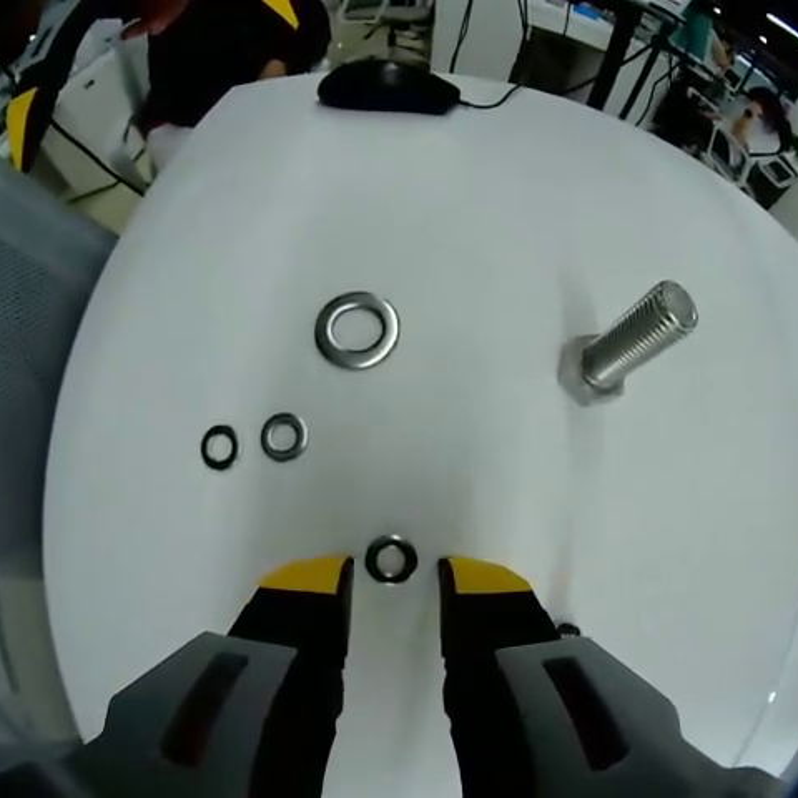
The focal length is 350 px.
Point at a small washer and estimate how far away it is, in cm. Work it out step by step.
Pixel: (285, 419)
Opposite edges: (284, 413), (284, 461)
Size in pixels = 461 - 413 = 48 px
Real size ≈ 1.9 cm
Distance from the camera = focal length × real size / size in pixels = 350 × 1.9 / 48 = 13.9 cm
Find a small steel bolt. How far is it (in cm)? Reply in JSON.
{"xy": [660, 320], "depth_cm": 7.8}
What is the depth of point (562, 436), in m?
0.131
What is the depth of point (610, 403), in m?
0.133
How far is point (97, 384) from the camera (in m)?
0.143
